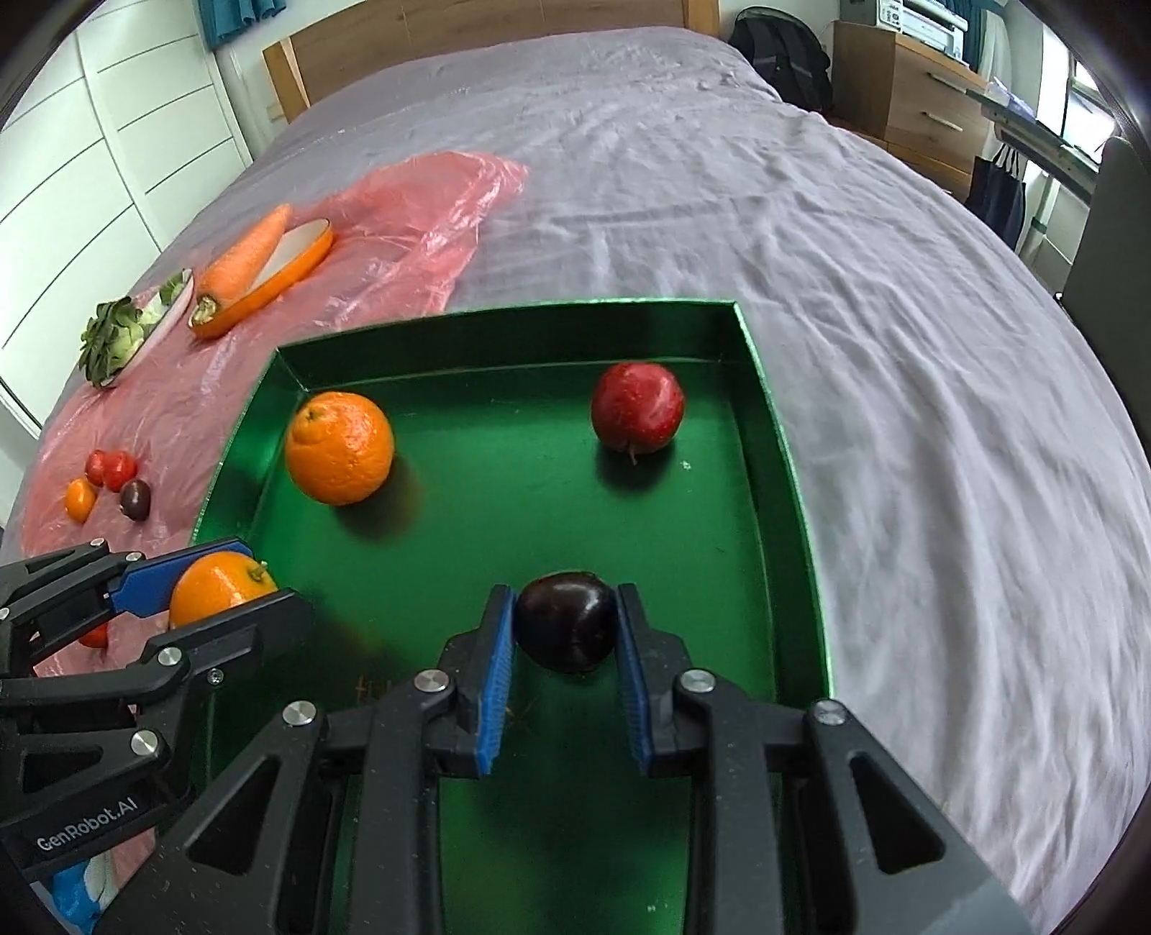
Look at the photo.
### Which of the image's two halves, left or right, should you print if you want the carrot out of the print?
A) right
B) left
A

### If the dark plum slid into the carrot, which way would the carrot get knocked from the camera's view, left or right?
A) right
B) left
B

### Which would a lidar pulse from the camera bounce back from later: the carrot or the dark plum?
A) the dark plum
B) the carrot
B

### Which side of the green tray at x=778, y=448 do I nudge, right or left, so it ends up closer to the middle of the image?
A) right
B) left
A

